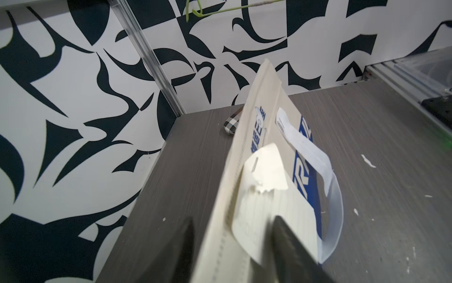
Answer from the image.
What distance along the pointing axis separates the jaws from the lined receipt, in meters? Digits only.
0.019

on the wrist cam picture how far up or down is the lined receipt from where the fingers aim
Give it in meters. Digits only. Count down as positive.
-0.004

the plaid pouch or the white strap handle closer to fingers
white strap handle

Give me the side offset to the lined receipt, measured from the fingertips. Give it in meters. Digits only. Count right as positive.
+0.036

